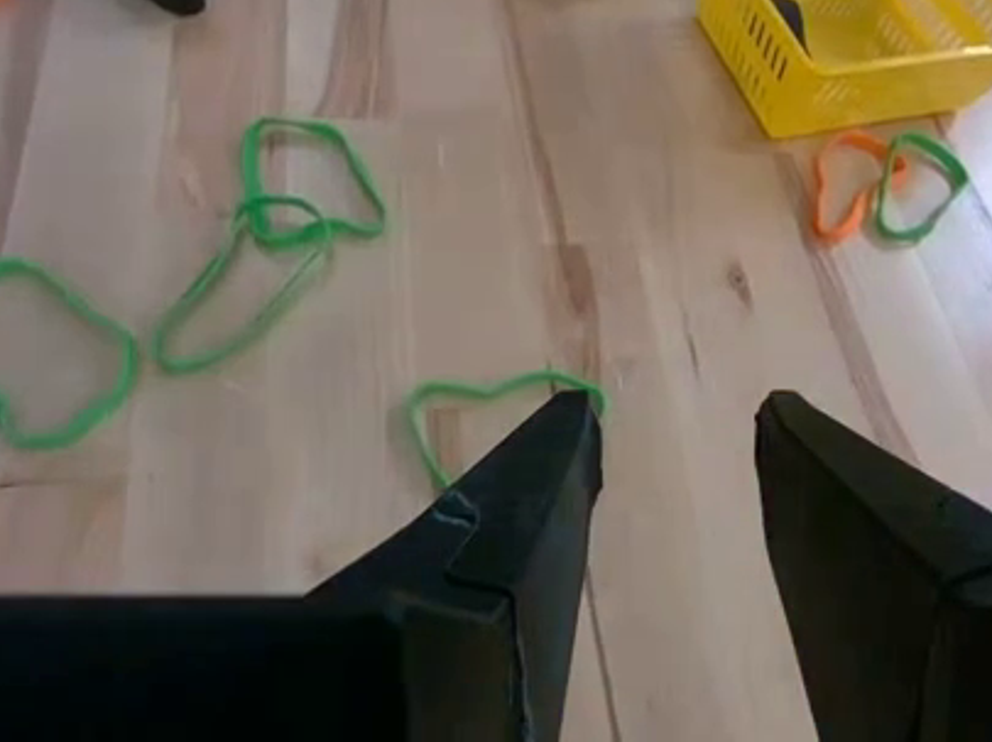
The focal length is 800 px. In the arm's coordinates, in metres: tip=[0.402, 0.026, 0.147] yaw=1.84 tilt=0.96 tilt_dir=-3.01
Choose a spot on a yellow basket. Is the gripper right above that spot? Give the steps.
Yellow basket: at (919, 33)
Where the gripper would land: (544, 641)
Error right in the picture ≈ 0.188 m
Error up in the picture ≈ 0.315 m
Picture right, in the arm's axes = (cos(yaw), sin(yaw)) = (cos(1.84), sin(1.84)) = (-0.266, 0.964)
Picture up, in the arm's axes = (-sin(yaw), cos(yaw)) = (-0.964, -0.266)
Move = error right · picture right + error up · picture up = 0.188 · (-0.266, 0.964) + 0.315 · (-0.964, -0.266) = (-0.354, 0.097) m
New position = tip + move = (0.402, 0.026) + (-0.354, 0.097) = (0.048, 0.123) m
Length of the move = √((-0.354)² + 0.097²) = 0.367 m
Lined up (within 0.02 m)? 0.367 ≥ 0.02, so no
